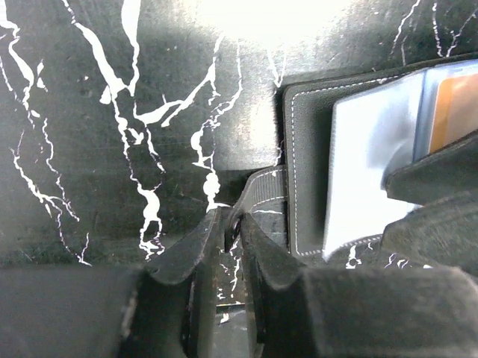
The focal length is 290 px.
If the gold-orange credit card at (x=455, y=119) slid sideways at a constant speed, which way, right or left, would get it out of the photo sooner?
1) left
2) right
2
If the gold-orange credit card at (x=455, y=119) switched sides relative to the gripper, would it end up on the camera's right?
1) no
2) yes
1
